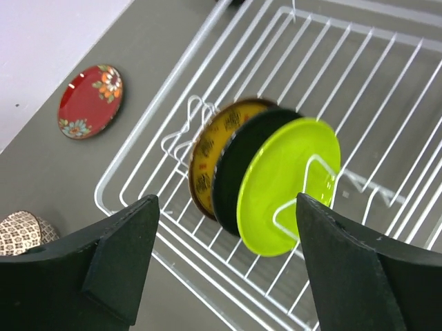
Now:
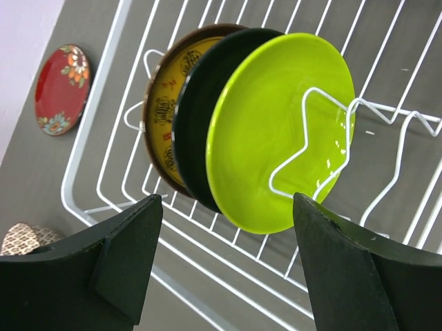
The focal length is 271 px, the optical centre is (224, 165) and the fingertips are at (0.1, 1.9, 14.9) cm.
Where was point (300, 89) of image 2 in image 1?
[306, 154]
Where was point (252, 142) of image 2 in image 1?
[267, 185]
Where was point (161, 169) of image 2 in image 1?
[193, 191]
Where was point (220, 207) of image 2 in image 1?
[239, 228]
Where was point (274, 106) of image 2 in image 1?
[287, 163]
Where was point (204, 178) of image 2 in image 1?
[226, 205]
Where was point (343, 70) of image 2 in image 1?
[335, 147]
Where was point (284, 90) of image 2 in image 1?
[295, 153]
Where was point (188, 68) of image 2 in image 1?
[228, 121]
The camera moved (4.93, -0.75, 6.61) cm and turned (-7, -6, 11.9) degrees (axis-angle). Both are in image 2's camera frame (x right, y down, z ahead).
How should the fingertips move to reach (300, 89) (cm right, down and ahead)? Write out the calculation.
Same point in image 1: (306, 154)
Lens distortion: small
Corrected for the turn = (306, 154) rotated by (7, 6, -11.9) degrees = (332, 99)
Shift in x = 332 - 300 = 32 px
Pixels from centre = 332 - 224 = 108 px
Depth = (focal length × move right - pixels from centre × move ahead) / shift = (271 × 4.93 - 108 × 6.61) / 32 = (1336.03 - 713.88) / 32 = 622.15 / 32 = 19.4 cm
Right of the camera = (x - centre x) × depth / focal length = (300 - 224) × 19.4 / 271 = 5.4 cm
Down from the camera = (y - centre y) × depth / focal length = (89 - 165) × 19.4 / 271 = -5.4 cm
Offset = (right, down, depth) - fingertips = (5.4, -5.4, 19.4) - (0.1, 1.9, 14.9) = (5.3, -7.3, 4.5) cm
Would the fingertips close on that exact spot? no
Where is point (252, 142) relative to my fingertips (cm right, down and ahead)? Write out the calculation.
Same point in image 1: (267, 185)
Lens distortion: small
Corrected for the turn = (267, 185) rotated by (7, 6, -11.9) degrees = (296, 140)
Shift in x = 296 - 252 = 44 px
Pixels from centre = 296 - 224 = 72 px
Depth = (focal length × move right - pixels from centre × move ahead) / shift = (271 × 4.93 - 72 × 6.61) / 44 = (1336.03 - 475.92) / 44 = 860.11 / 44 = 19.5 cm
Right of the camera = (x - centre x) × depth / focal length = (252 - 224) × 19.5 / 271 = 2.0 cm
Down from the camera = (y - centre y) × depth / focal length = (142 - 165) × 19.5 / 271 = -1.7 cm
Offset = (right, down, depth) - fingertips = (2.0, -1.7, 19.5) - (0.1, 1.9, 14.9) = (1.9, -3.6, 4.6) cm
Would the fingertips close on that exact spot? no
